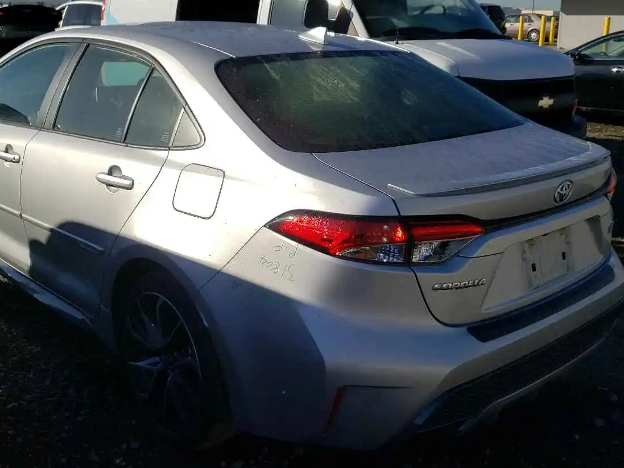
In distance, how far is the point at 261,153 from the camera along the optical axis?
8.14ft

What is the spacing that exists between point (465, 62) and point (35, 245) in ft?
11.2

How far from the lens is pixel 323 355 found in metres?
2.21

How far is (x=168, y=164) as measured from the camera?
9.10ft

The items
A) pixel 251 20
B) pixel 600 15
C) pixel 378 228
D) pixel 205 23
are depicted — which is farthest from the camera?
pixel 600 15

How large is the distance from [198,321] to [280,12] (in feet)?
15.2

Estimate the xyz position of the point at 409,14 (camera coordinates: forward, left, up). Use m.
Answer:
(6.34, -0.87, 1.96)

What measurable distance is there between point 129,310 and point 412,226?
1.37m

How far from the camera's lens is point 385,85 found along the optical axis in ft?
10.4

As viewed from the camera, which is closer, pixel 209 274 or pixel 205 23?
pixel 209 274

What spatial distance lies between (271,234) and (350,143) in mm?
522

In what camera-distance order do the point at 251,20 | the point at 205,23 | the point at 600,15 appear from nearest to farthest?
the point at 205,23 < the point at 251,20 < the point at 600,15

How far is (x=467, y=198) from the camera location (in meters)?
2.27

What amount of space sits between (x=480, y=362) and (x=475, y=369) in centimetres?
3

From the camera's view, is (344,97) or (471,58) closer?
(344,97)

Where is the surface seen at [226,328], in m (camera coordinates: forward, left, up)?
(2.45, 0.29, -0.32)

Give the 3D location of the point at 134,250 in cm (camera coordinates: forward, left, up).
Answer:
(281, 70, -6)

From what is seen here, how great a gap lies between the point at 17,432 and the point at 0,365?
2.05 feet

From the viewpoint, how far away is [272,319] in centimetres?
231

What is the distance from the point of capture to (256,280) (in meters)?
2.34

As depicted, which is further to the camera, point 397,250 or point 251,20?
point 251,20

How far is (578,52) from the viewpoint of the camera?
36.7 ft

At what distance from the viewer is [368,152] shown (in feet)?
8.40
